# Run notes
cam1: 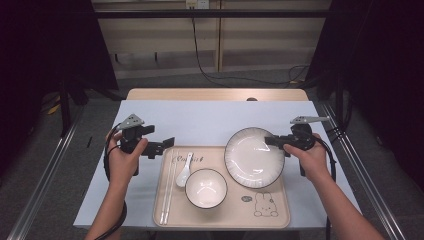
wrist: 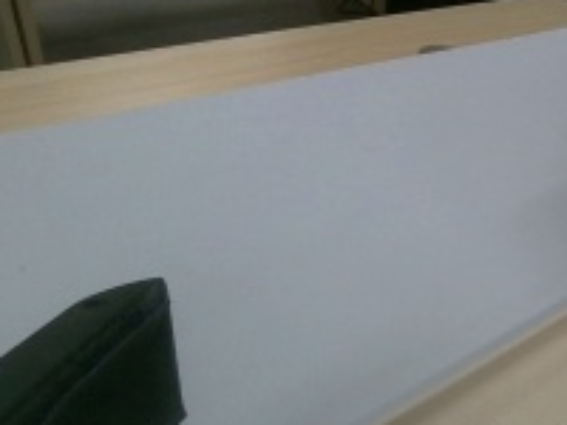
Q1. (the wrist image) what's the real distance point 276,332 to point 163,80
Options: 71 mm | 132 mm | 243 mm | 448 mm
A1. 243 mm

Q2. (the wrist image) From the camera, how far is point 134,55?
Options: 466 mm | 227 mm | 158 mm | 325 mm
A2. 466 mm

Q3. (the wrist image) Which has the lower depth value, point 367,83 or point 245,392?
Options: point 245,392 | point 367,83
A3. point 245,392

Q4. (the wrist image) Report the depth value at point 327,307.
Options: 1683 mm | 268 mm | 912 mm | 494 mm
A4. 268 mm

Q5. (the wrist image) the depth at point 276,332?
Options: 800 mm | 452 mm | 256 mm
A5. 256 mm

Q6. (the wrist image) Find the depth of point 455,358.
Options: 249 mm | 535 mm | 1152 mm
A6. 249 mm

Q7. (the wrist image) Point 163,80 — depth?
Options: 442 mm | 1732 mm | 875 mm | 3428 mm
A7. 442 mm

